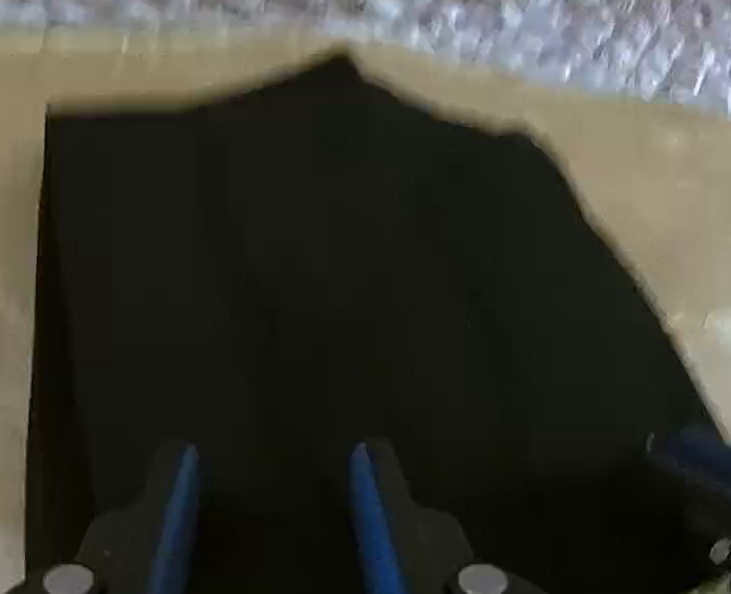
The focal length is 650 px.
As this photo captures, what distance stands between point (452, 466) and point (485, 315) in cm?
4.9

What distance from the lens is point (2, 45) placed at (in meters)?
0.25

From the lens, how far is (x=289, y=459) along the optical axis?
14.7cm

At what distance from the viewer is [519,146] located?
0.839 feet

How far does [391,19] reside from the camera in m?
0.42

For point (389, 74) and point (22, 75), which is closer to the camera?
point (22, 75)

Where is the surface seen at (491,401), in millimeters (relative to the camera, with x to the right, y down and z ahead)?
(34, 28, 169)

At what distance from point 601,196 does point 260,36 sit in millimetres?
186

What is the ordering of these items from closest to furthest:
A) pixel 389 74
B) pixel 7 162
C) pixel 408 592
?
pixel 408 592 → pixel 7 162 → pixel 389 74

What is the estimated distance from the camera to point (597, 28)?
468 mm

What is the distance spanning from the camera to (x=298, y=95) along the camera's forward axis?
228 millimetres

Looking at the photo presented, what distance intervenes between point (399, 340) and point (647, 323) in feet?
0.34

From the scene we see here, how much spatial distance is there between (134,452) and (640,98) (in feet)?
1.27

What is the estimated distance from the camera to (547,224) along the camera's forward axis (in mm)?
232

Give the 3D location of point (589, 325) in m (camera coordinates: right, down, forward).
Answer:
(0.074, 0.009, 0.204)

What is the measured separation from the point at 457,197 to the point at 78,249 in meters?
0.13

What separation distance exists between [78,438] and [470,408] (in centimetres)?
9.9

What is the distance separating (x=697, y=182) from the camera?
34.5cm

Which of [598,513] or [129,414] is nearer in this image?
[129,414]

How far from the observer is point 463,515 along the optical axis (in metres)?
0.15

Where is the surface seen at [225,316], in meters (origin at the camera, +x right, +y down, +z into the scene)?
(-0.036, 0.005, 0.163)

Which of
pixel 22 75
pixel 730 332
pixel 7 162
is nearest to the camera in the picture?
pixel 7 162

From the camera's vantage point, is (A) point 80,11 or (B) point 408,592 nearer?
(B) point 408,592
